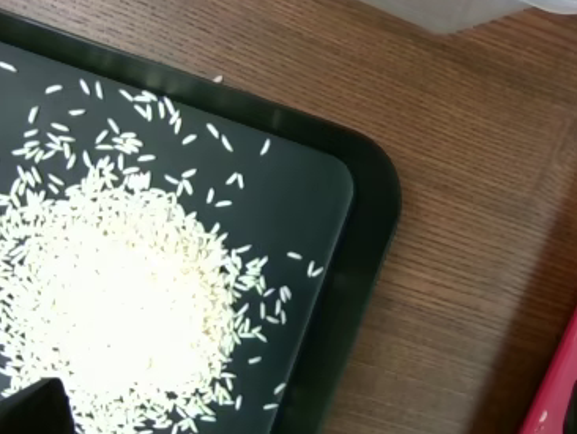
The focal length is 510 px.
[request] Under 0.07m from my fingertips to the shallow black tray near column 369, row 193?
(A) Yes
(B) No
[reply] (B)
